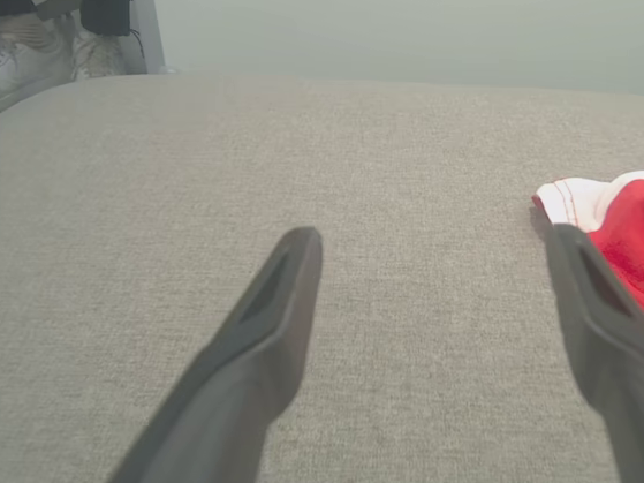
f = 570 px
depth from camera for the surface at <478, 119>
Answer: 40.0 cm
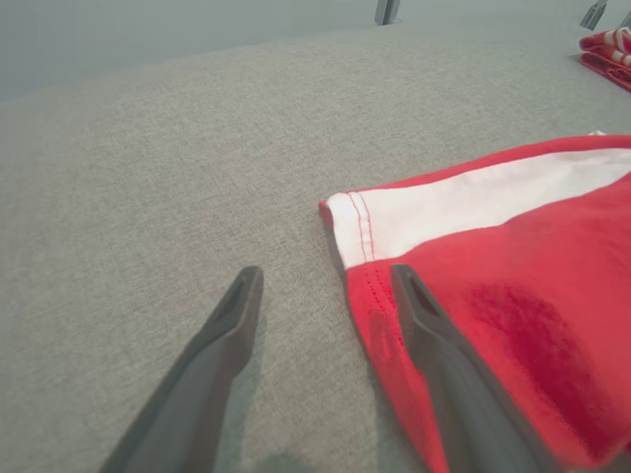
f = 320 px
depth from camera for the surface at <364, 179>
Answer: 17.8 cm
